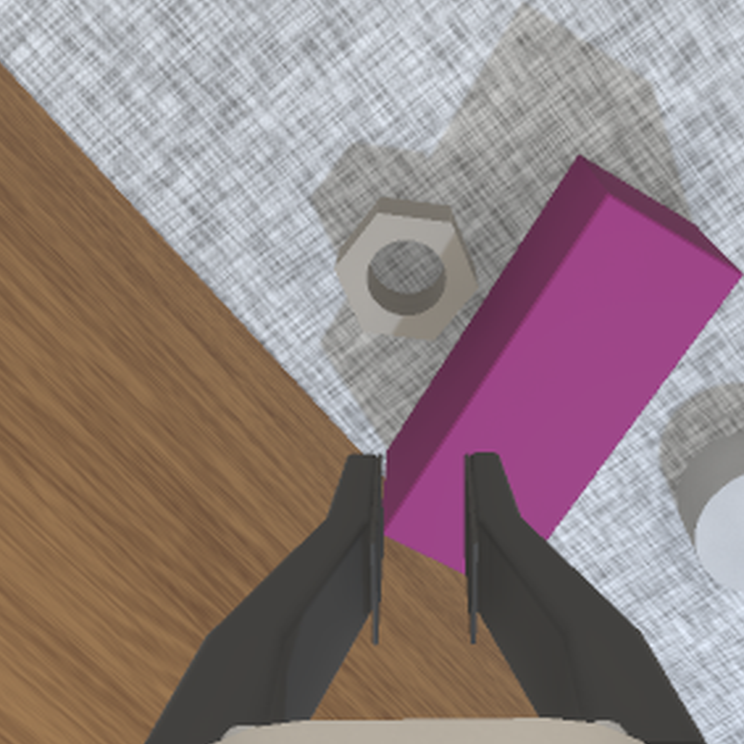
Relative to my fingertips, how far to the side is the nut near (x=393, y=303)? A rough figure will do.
9 mm left
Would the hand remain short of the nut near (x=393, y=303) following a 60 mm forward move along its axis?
yes
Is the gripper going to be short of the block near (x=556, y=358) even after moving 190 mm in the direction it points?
no
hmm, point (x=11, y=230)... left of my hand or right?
left
